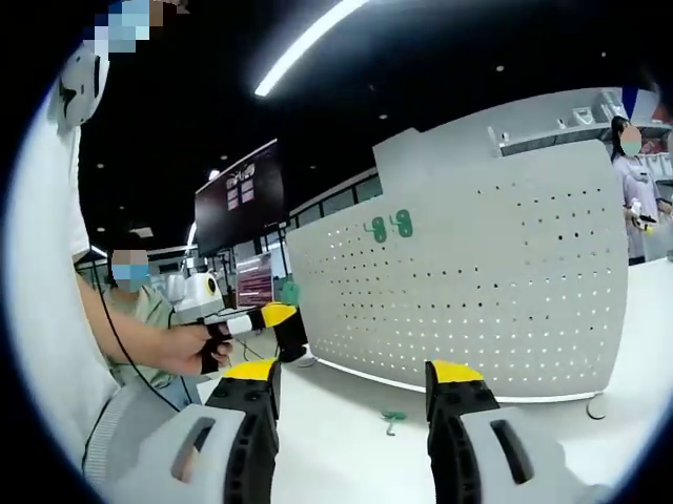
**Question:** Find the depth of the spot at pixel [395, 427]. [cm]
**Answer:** 27.2 centimetres, roughly.

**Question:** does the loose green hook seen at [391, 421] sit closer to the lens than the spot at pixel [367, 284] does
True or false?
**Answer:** True.

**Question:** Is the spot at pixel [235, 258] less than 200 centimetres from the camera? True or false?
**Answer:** False.

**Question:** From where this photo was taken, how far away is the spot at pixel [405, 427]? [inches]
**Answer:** Somewhere near 10.5 inches.

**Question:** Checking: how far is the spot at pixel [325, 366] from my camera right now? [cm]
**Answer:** Depth: 54.6 centimetres.

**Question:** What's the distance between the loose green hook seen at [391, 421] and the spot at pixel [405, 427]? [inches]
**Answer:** Around 1.1 inches, point to point.

